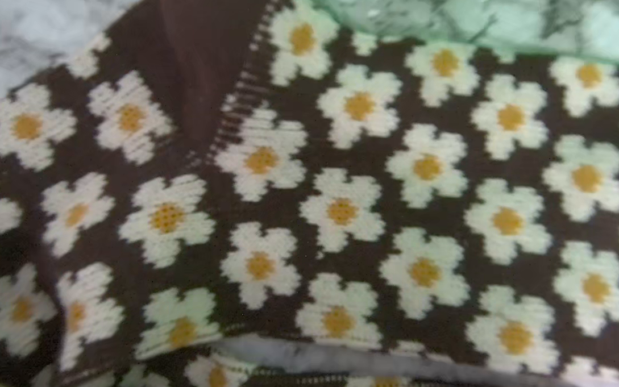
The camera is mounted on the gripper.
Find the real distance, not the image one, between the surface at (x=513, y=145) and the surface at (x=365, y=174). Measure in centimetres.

3.8

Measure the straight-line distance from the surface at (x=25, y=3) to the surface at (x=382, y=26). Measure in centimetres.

9.5

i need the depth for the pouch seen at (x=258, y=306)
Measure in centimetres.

Not visible

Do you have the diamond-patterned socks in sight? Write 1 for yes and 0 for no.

0

